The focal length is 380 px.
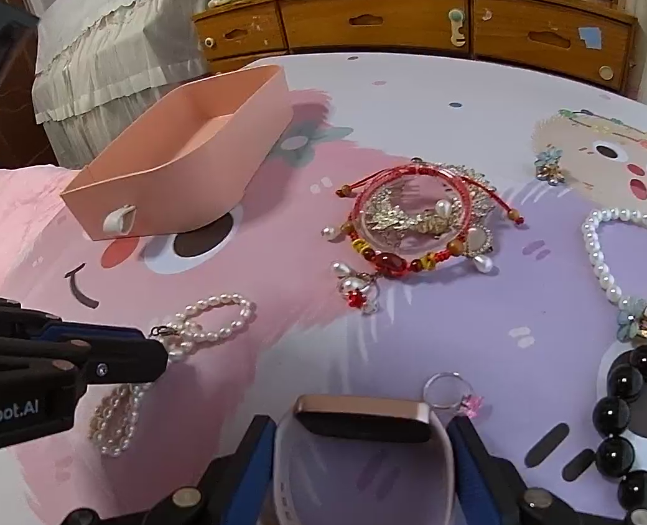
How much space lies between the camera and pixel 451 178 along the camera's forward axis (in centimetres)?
18.1

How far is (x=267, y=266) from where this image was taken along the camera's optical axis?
19.4 cm

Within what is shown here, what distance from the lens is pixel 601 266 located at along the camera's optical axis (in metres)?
0.145

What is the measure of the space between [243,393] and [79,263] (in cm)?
19.3

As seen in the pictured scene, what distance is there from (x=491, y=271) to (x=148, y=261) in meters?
0.197

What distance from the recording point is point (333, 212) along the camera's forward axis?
0.214 metres

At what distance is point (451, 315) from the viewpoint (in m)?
0.151

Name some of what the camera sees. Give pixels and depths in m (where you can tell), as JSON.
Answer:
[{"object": "wooden dresser", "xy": [422, 27], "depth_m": 0.728}, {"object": "small ring", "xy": [450, 391]}, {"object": "pink watch", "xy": [360, 493], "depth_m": 0.110}, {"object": "white pearl bracelet", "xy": [634, 263]}, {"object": "flower brooch", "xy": [548, 165], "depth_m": 0.203}]

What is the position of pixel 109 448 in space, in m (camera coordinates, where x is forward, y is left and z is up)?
(0.140, 0.102, -0.080)

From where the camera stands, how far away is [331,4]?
0.790 meters

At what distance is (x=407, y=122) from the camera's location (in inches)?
10.86

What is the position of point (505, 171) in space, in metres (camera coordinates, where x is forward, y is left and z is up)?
(0.214, -0.111, 0.060)

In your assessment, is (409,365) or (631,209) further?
(631,209)

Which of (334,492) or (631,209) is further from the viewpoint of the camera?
(631,209)

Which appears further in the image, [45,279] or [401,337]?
[45,279]

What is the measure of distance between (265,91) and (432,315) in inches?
8.26

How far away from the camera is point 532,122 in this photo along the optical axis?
257mm

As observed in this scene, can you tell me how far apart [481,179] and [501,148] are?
4.6 cm
